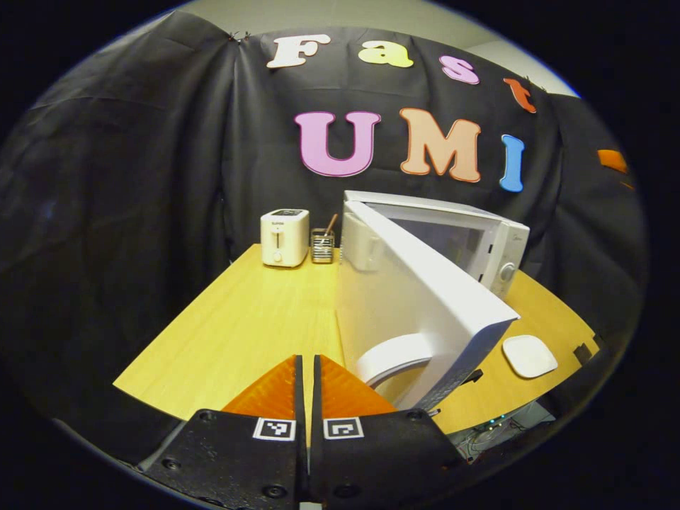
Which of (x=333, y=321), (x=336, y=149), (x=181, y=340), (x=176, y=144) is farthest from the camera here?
(x=336, y=149)

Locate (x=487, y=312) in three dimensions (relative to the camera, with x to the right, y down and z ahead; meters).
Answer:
(0.072, 0.030, 0.089)

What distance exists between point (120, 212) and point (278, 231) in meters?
0.449

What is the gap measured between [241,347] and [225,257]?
2.056ft

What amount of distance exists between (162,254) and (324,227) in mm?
599

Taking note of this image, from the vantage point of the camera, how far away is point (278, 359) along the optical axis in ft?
1.013

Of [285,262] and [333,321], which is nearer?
[333,321]

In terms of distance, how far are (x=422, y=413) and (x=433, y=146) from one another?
2.970 ft

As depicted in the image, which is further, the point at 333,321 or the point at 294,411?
the point at 333,321

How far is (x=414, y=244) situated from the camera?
7.10 inches

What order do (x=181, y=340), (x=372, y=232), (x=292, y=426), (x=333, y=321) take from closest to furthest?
(x=292, y=426), (x=372, y=232), (x=181, y=340), (x=333, y=321)

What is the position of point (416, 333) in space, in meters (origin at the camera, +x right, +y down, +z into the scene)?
(0.048, 0.053, 0.124)

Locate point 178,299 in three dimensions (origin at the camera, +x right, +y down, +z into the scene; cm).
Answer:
(-53.4, 17.2, 60.5)

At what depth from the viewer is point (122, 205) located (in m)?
0.359

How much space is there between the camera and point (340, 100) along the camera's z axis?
66.6 cm

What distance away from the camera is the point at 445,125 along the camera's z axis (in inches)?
26.61

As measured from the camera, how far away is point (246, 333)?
1.161ft

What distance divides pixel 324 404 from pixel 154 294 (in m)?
0.682

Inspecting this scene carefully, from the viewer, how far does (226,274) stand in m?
0.567

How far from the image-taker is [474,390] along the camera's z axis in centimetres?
24.7

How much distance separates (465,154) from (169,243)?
1.125 meters

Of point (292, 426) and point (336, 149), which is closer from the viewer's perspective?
point (292, 426)

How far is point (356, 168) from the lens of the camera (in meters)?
0.784
